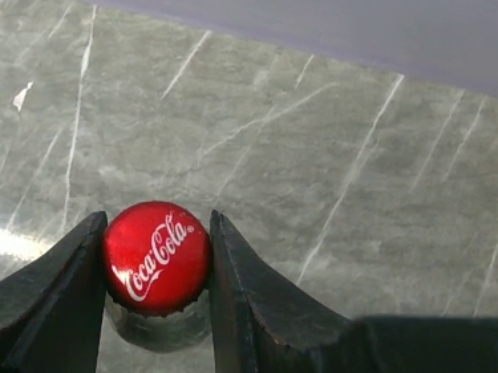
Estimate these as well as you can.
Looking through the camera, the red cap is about 12.4 cm away.
